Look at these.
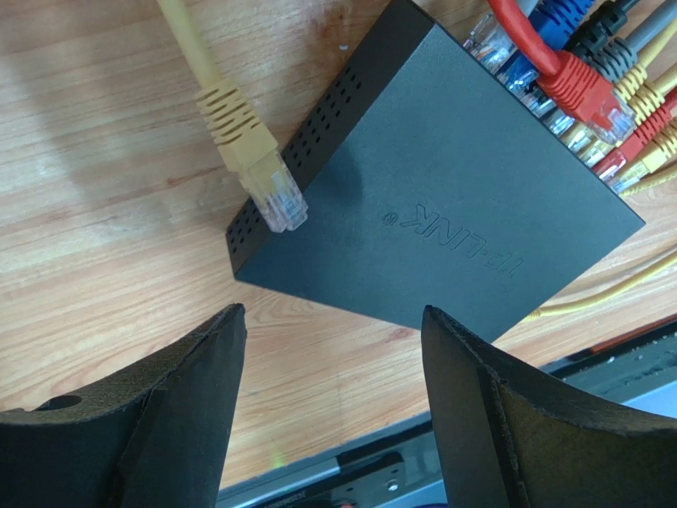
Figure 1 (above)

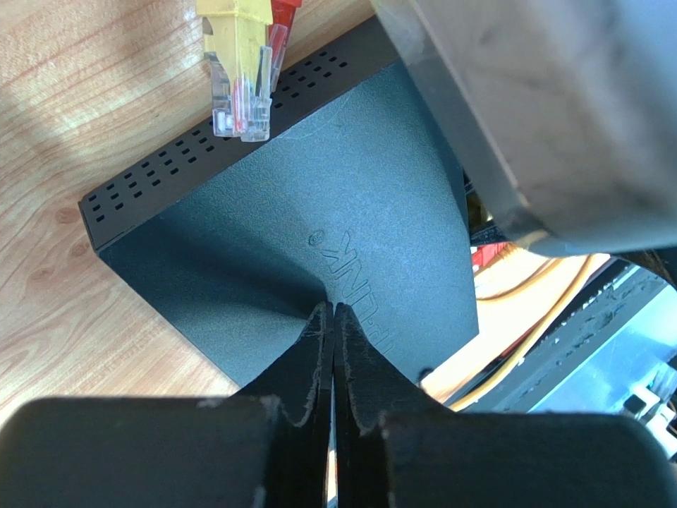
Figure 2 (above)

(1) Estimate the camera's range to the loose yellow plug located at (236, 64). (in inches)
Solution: ~3.6 in
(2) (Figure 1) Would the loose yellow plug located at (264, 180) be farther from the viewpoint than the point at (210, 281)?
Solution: no
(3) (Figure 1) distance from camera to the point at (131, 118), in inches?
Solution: ~5.3 in
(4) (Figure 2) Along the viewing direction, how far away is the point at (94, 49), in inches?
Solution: ~3.9 in
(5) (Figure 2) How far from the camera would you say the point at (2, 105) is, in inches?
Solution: ~3.7 in
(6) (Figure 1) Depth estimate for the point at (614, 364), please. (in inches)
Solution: ~16.3 in
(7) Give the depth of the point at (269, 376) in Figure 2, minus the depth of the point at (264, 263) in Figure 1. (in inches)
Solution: -2.7 in
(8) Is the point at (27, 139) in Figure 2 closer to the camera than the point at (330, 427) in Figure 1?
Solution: yes
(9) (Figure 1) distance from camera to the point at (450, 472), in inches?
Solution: ~4.3 in
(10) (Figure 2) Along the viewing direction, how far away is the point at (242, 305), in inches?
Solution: ~5.2 in
